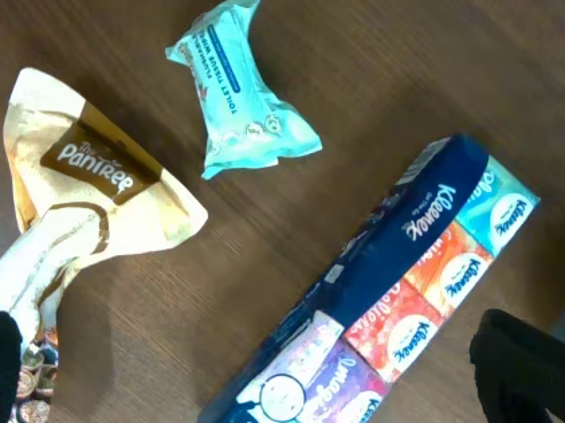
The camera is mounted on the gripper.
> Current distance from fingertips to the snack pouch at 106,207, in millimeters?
201 millimetres
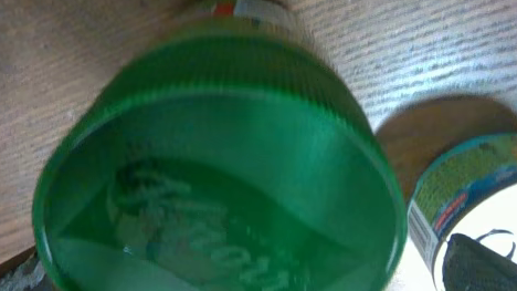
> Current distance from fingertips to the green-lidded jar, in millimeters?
39 millimetres
